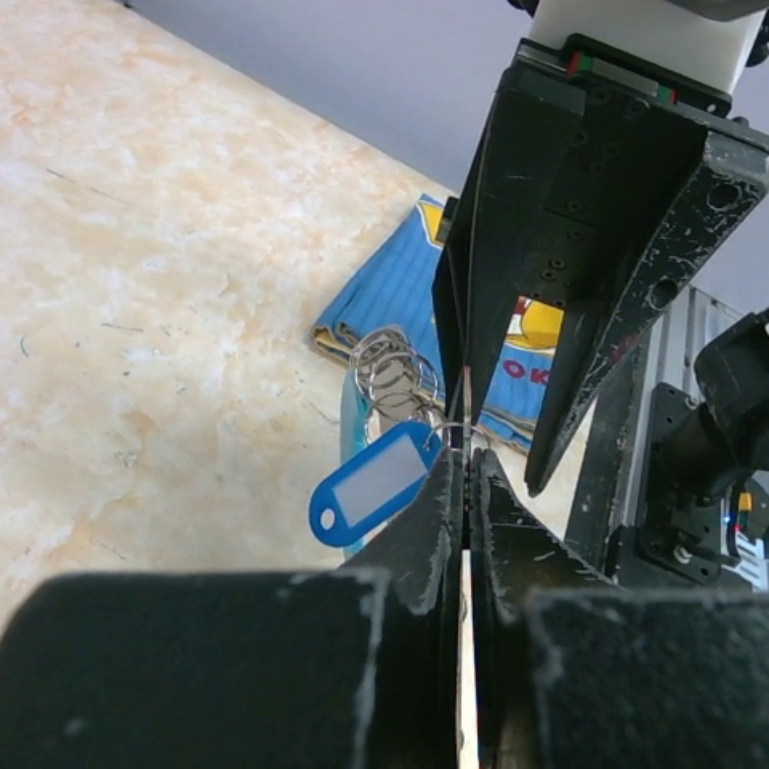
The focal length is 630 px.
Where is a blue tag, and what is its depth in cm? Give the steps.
Pixel: (378, 481)
Opposite edges: (313, 531), (437, 437)
Apparent size = sqrt((437 - 313)^2 + (531 - 437)^2) = 156 px
True size: about 4.8 cm
Depth = focal length * true size / apparent size = 630 * 4.8 / 156 = 19.4 cm
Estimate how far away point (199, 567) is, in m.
0.332
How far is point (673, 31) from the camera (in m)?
0.159
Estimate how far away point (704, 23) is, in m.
0.157
